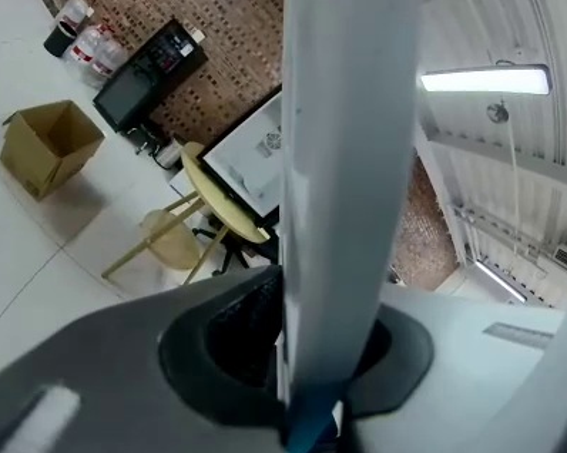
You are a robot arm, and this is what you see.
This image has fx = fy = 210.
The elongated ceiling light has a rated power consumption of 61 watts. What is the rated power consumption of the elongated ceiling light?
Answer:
61 watts
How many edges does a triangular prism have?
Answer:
Nine edges
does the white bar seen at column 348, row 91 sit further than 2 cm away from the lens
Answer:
yes
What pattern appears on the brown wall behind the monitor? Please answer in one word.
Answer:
Mosaic
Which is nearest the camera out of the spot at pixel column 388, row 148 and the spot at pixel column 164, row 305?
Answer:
the spot at pixel column 388, row 148
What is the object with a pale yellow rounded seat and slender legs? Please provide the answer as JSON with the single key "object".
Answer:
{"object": "chair"}
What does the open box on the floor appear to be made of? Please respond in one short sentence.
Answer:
The open box appears to be made of cardboard.
